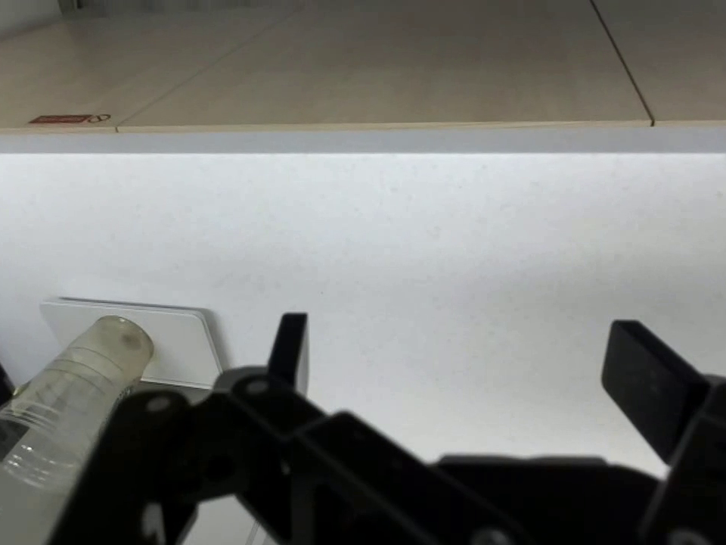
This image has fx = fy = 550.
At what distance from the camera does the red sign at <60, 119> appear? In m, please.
0.525 metres.

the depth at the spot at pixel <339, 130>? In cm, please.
44.7 centimetres.

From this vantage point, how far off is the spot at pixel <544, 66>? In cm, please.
55.8 centimetres.

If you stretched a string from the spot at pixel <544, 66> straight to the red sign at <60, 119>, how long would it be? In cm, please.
47.3 centimetres.

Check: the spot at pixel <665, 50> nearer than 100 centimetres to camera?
Yes.

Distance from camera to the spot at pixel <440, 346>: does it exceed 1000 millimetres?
No.

